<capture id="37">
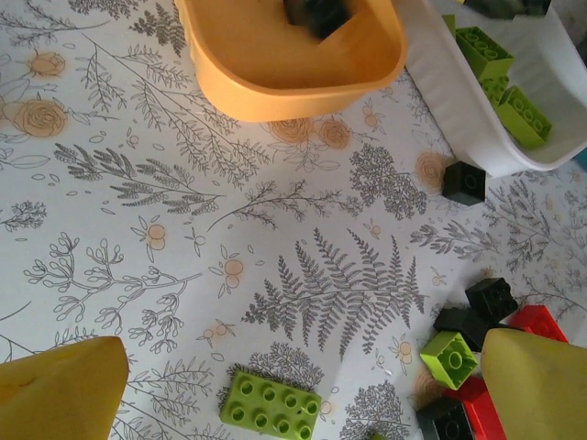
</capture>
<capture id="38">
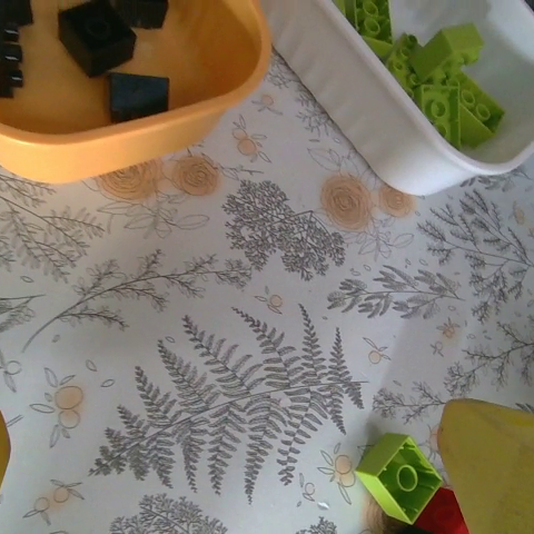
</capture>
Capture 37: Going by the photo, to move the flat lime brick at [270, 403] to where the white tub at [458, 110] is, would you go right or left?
right
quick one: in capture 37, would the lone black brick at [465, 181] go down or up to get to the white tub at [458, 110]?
up
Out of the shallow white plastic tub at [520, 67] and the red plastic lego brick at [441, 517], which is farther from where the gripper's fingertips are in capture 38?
the shallow white plastic tub
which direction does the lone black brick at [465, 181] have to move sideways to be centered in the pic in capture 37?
left
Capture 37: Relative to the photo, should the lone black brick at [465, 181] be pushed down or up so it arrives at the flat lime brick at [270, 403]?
down
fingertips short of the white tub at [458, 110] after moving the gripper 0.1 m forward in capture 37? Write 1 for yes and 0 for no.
1
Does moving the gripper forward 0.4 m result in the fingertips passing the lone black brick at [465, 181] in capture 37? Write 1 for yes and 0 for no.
1
